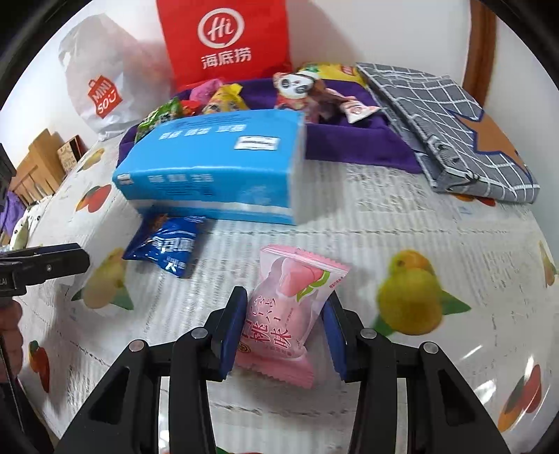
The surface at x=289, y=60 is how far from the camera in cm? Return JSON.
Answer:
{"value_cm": 28.4}
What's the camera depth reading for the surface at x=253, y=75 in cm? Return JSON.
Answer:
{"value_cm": 30.3}
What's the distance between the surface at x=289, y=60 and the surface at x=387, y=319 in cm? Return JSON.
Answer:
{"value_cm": 40.4}
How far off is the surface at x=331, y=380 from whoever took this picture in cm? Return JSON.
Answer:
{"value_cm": 9.5}
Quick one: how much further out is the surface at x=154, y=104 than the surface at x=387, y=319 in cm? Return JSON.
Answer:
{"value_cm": 21.0}
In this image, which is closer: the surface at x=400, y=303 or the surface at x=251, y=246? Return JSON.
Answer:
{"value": "surface at x=400, y=303"}
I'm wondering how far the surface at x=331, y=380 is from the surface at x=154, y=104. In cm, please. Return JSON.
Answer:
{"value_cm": 51.4}
